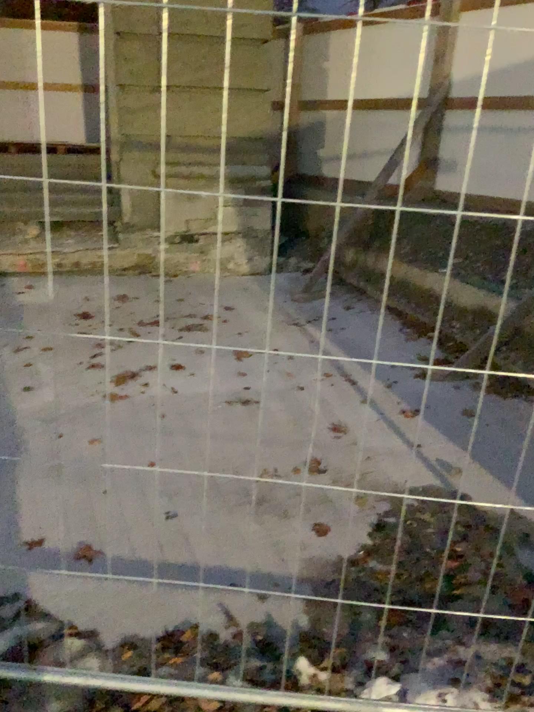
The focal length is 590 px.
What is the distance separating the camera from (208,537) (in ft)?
7.70

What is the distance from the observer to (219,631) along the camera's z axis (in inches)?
75.2

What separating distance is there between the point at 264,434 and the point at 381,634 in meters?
1.36

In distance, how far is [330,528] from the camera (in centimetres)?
244

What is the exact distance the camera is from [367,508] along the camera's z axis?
2596mm

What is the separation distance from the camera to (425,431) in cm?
326

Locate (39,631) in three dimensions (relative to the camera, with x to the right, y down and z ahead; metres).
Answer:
(-0.72, 0.89, 1.85)

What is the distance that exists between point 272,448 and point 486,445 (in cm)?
117

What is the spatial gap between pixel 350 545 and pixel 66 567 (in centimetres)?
108

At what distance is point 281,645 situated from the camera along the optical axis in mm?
1855

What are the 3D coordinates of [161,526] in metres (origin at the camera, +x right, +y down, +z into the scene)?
(-0.42, 0.72, 2.37)

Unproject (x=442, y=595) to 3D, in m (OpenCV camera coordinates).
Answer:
(0.62, 0.87, 2.08)

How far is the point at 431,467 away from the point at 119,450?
1530mm

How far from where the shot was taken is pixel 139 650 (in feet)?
5.92

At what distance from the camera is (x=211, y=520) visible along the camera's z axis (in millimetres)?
2439

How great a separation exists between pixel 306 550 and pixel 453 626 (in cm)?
60

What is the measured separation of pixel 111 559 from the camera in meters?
2.18
